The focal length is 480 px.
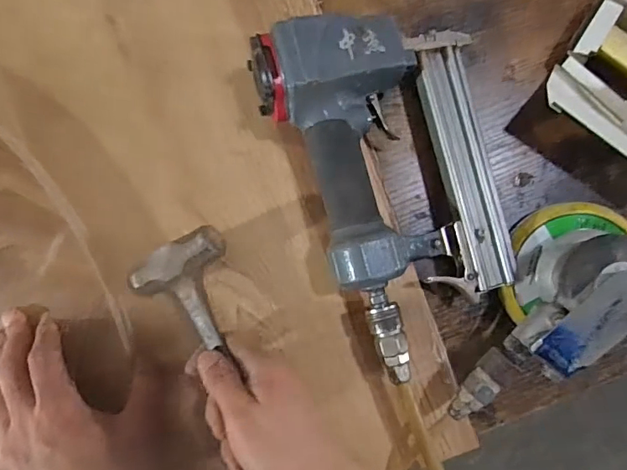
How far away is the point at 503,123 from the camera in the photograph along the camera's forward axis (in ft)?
1.334

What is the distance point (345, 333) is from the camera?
39.5cm

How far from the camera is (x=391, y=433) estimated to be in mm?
390

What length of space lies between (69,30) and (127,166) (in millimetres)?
118

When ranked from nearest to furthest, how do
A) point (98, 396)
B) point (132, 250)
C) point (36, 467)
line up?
point (36, 467) < point (98, 396) < point (132, 250)

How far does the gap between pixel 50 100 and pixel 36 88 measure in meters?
0.015

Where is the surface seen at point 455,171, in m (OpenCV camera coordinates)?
(0.111, -0.049, 0.375)

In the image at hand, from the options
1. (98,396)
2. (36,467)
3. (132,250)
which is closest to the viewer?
(36,467)

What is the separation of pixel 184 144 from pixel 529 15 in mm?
303

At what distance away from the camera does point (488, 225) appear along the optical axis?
14.68 inches

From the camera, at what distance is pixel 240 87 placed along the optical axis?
39.2 centimetres

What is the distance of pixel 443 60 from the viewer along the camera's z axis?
0.379 meters

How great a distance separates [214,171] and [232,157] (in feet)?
0.061

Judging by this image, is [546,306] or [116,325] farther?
[116,325]

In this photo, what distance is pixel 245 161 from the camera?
15.57 inches

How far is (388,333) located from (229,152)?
19.2 cm

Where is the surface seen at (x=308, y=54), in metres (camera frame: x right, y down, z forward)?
(-0.003, -0.122, 0.334)

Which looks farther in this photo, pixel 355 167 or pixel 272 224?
pixel 272 224

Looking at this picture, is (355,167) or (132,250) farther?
(132,250)

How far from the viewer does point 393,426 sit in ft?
1.278

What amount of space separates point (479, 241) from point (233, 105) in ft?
0.731

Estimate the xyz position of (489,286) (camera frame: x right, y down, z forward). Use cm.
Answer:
(13.7, 4.0, 37.0)

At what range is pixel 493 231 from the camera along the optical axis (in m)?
0.373
